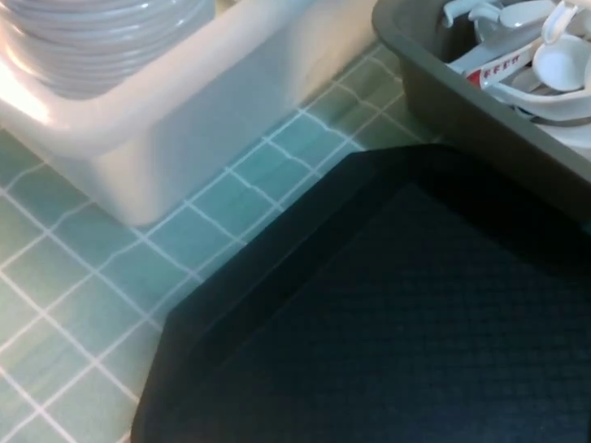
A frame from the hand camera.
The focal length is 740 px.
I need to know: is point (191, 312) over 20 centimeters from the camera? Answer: yes
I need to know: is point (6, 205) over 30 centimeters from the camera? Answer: yes
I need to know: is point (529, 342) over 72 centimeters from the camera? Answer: no
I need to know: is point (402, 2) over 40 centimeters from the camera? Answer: yes
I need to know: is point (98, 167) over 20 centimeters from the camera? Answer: yes
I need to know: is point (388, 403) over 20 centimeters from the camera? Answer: yes
